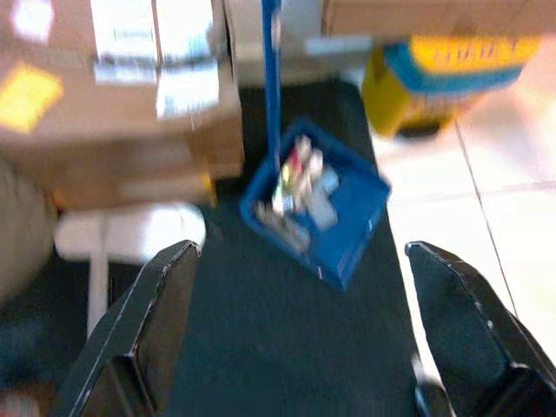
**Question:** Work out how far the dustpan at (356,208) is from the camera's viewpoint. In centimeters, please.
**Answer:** Approximately 81.0 centimeters.

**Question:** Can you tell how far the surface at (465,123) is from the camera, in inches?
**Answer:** Approximately 35.5 inches.

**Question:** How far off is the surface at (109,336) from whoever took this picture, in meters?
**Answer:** Approximately 0.068 meters.

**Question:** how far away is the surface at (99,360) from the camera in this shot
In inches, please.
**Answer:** Approximately 2.5 inches.

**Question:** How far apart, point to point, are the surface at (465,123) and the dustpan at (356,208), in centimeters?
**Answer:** Approximately 38.5 centimeters.

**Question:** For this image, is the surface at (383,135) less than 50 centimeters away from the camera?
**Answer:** No.

